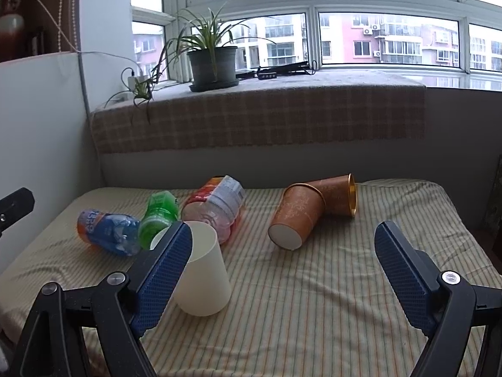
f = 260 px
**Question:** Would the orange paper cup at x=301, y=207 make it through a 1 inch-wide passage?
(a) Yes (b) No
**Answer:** b

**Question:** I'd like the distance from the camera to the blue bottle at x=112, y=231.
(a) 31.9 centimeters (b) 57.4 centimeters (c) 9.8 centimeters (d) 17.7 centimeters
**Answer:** a

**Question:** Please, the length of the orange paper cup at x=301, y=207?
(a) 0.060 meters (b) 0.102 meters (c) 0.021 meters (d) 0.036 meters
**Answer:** b

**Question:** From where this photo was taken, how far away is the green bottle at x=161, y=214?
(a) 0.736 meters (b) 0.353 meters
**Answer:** b

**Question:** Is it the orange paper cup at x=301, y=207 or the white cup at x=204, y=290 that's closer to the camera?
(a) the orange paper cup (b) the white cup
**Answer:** b

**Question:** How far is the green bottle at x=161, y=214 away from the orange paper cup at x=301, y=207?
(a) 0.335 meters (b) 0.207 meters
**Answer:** b

